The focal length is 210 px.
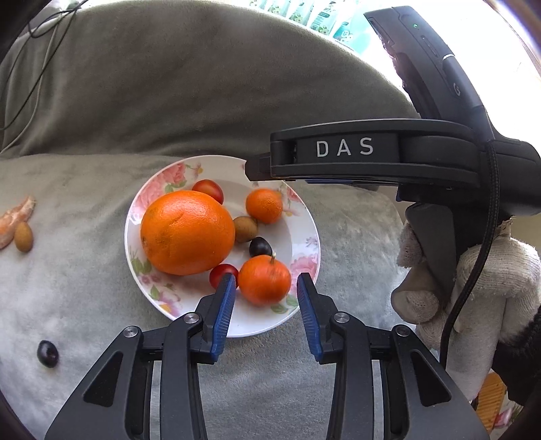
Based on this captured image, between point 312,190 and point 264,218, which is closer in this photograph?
point 264,218

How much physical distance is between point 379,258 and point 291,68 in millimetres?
280

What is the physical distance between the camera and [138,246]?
141mm

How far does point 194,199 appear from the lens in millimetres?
136

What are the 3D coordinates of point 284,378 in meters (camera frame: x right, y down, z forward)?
(0.016, 0.135, 0.147)

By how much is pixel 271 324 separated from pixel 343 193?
249 millimetres

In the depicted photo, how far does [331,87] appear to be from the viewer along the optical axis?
20.7 centimetres

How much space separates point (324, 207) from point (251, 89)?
0.183 metres

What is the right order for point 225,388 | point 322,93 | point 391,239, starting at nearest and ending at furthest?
point 225,388 → point 322,93 → point 391,239

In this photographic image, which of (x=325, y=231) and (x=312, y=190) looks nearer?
(x=325, y=231)

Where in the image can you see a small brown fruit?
(24, 237)

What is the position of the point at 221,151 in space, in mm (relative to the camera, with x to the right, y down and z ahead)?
(-62, -102, 269)

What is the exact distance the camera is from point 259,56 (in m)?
0.169

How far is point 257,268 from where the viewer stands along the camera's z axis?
148 millimetres

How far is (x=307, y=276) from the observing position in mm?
112

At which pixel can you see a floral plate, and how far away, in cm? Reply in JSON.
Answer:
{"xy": [304, 244], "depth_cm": 20.5}

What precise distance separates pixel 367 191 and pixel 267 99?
0.852ft

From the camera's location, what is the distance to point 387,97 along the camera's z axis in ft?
0.707

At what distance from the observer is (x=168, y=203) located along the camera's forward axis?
0.127m

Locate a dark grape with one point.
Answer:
[47, 354]
